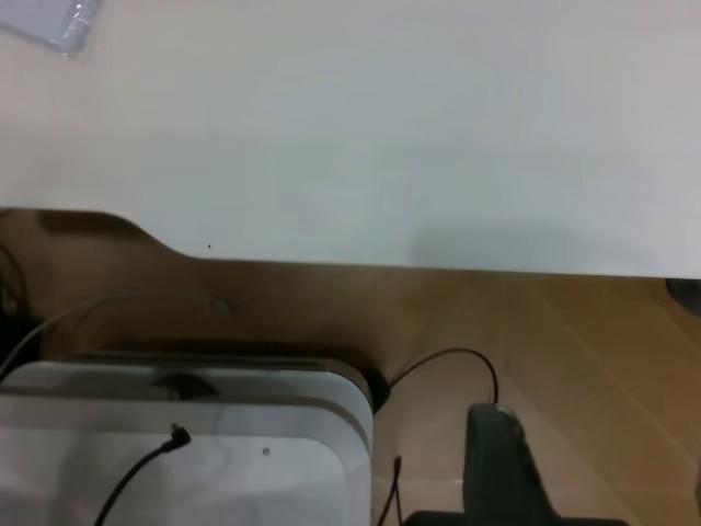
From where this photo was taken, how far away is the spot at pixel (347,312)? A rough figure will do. approx. 1114 millimeters
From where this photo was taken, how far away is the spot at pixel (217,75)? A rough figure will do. approx. 395 millimeters
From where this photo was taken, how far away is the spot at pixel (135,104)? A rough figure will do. approx. 398 millimeters
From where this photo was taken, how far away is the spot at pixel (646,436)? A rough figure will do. approx. 1124 millimeters
